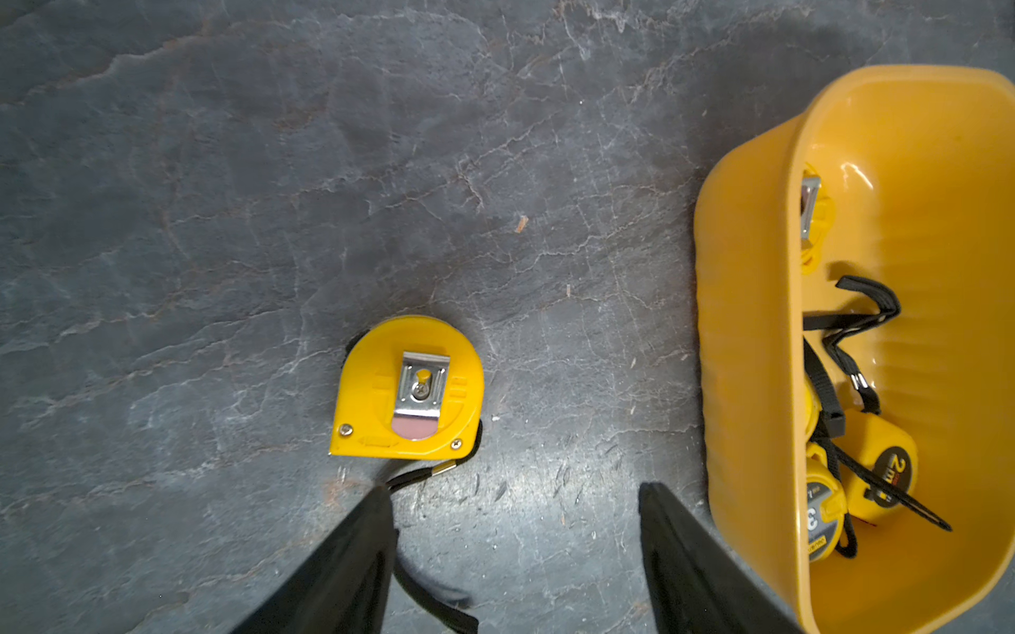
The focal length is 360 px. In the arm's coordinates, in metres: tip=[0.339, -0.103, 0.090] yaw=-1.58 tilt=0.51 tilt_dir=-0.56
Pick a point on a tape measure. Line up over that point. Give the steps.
Tape measure: at (826, 496)
Spot straight below the gripper: (473, 428)
Offset right in the image ≈ 0.190 m
Offset up in the image ≈ -0.049 m
Image right, in the arm's axes = (cos(yaw), sin(yaw)) = (cos(-1.58), sin(-1.58)) = (-0.009, -1.000)
Image up, in the arm's axes = (-sin(yaw), cos(yaw)) = (1.000, -0.009)
Move = offset right * image right + offset up * image up = 0.190 * (-0.009, -1.000) + (-0.049) * (1.000, -0.009) = (-0.051, -0.190) m
Goal = tip + move = (0.339, -0.103) + (-0.051, -0.190) = (0.288, -0.293) m
Length of the move = sqrt((-0.051)^2 + (-0.190)^2) = 0.197 m
Lined up to begin with (within 0.02 m)? 0.197 >= 0.02, so no
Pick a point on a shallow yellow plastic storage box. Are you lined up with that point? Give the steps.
Shallow yellow plastic storage box: at (904, 135)
Spot straight below the gripper: (473, 428)
Offset right in the image ≈ 0.232 m
Offset up in the image ≈ 0.133 m
Image right, in the arm's axes = (cos(yaw), sin(yaw)) = (cos(-1.58), sin(-1.58)) = (-0.009, -1.000)
Image up, in the arm's axes = (-sin(yaw), cos(yaw)) = (1.000, -0.009)
Move = offset right * image right + offset up * image up = 0.232 * (-0.009, -1.000) + 0.133 * (1.000, -0.009) = (0.131, -0.233) m
Goal = tip + move = (0.339, -0.103) + (0.131, -0.233) = (0.470, -0.336) m
Length of the move = sqrt(0.131^2 + (-0.233)^2) = 0.267 m
Lined up (within 0.02 m)? 0.267 >= 0.02, so no
